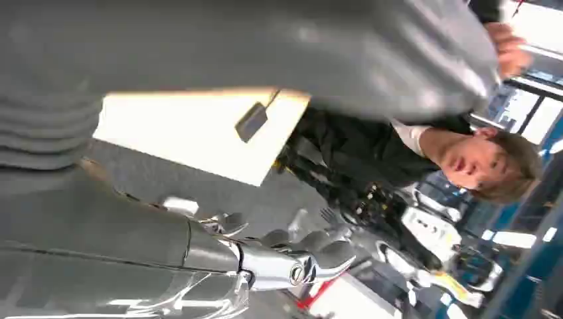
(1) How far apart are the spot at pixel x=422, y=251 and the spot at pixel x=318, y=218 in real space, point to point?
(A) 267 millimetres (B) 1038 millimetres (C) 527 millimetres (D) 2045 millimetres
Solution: D
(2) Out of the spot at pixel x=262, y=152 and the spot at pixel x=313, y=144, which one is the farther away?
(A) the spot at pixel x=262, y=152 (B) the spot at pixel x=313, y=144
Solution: B
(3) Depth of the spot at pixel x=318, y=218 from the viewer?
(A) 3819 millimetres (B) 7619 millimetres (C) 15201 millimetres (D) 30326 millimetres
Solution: A
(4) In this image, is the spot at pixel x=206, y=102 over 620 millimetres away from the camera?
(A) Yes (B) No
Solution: B
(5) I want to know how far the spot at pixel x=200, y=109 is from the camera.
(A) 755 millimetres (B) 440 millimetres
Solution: B
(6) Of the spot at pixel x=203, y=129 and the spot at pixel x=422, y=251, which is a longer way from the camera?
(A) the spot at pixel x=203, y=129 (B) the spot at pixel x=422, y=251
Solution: B
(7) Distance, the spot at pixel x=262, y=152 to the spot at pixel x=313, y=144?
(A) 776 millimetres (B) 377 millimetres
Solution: B
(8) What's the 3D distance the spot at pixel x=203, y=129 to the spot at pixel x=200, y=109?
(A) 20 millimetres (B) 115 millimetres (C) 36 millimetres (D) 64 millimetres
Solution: C
